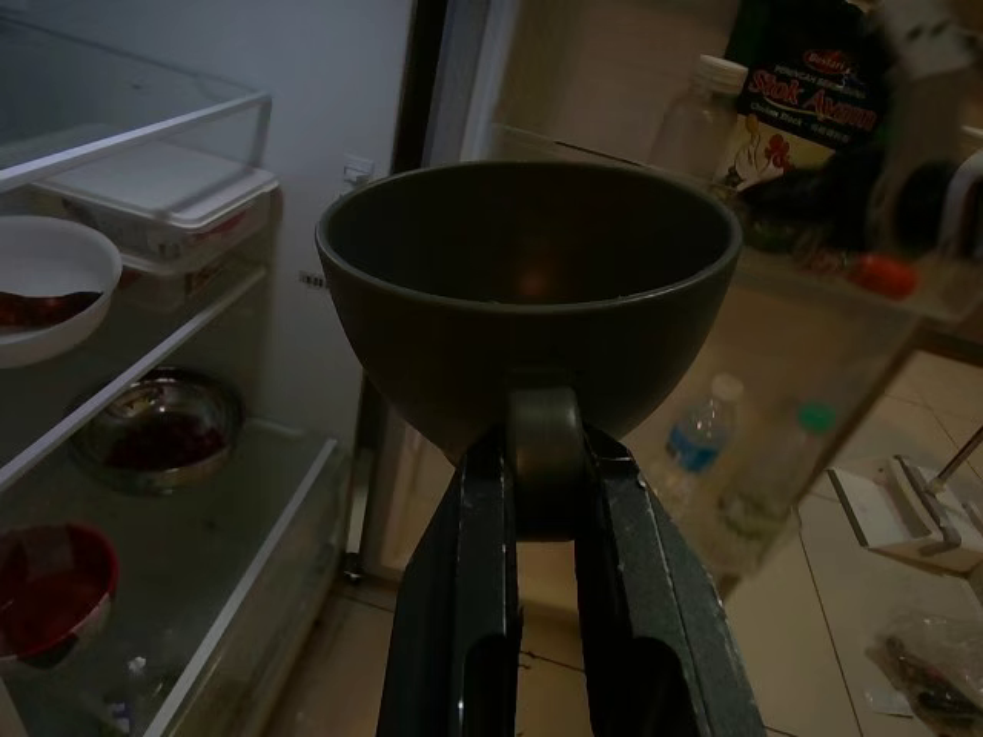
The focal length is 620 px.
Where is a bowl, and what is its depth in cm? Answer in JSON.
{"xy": [532, 290], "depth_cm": 18.8}
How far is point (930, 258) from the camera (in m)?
0.302
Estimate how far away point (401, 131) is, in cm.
56.6
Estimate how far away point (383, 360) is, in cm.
11.9
